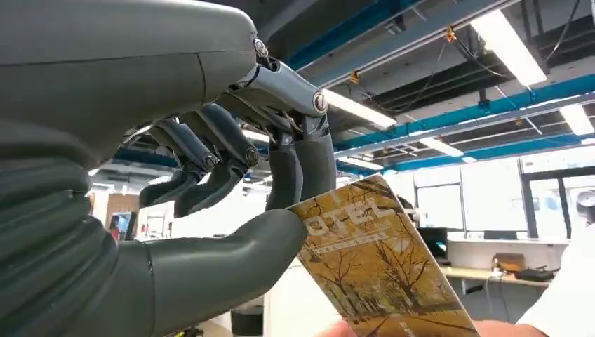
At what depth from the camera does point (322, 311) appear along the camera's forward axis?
45.4 cm

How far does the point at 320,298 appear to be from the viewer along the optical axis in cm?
45.5

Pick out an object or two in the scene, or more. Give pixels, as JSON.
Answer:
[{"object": "card", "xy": [382, 270]}]
